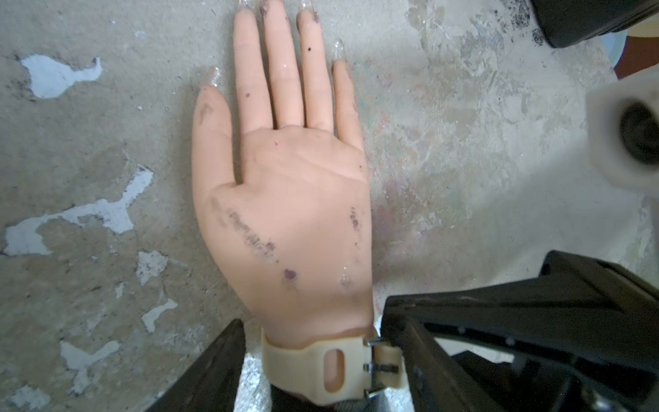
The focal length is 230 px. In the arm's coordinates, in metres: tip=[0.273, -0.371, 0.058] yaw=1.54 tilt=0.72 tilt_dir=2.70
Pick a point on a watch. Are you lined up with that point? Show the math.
Watch: at (302, 363)
Going straight down, the gripper lands at: (327, 333)
Gap right in the image: about -0.011 m
Gap up in the image: about -0.009 m
Image right, in the arm's axes = (cos(yaw), sin(yaw)) = (cos(1.54), sin(1.54)) = (0.031, 1.000)
Image up, in the arm's axes = (-sin(yaw), cos(yaw)) = (-1.000, 0.031)
Move = gap right * image right + gap up * image up = -0.011 * (0.031, 1.000) + (-0.009) * (-1.000, 0.031) = (0.009, -0.011) m
Goal = tip + move = (0.273, -0.371) + (0.009, -0.011) = (0.282, -0.382) m
Distance to move = sqrt(0.009^2 + (-0.011)^2) = 0.014 m
Lined up (within 0.02 m)? 0.014 < 0.02, so yes
